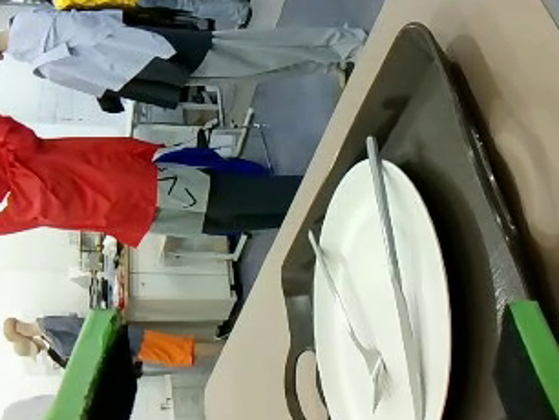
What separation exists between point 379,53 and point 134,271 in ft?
13.923

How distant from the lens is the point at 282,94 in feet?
12.426

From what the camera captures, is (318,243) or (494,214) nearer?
(494,214)

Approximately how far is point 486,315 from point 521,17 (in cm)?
18.8

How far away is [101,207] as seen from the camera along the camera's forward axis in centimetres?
268.5

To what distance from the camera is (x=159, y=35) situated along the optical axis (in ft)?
8.201

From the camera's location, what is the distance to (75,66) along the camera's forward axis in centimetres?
253.9

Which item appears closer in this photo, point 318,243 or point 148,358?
point 318,243

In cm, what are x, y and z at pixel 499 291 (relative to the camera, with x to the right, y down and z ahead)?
(13.2, 5.1, 38.2)

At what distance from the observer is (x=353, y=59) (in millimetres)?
2700

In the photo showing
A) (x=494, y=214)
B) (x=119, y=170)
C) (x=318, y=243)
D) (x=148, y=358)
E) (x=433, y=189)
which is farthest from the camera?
(x=148, y=358)

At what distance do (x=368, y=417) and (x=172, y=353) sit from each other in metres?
4.393

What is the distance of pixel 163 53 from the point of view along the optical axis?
2485 millimetres

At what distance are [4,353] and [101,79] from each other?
3654mm

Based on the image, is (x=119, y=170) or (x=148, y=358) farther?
(x=148, y=358)

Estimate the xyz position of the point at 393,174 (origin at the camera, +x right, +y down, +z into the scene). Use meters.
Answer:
(0.087, -0.027, 0.497)

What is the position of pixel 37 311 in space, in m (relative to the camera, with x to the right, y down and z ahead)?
(-2.163, 0.929, 5.618)

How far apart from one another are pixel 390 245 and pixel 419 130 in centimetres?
8.9

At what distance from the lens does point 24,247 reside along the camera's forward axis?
5.784 m

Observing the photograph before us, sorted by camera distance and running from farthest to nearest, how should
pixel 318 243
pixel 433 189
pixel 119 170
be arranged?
pixel 119 170, pixel 318 243, pixel 433 189

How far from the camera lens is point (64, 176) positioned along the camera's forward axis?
268.1 centimetres

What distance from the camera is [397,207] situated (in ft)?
1.629

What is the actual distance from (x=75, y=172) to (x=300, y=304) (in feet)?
7.031
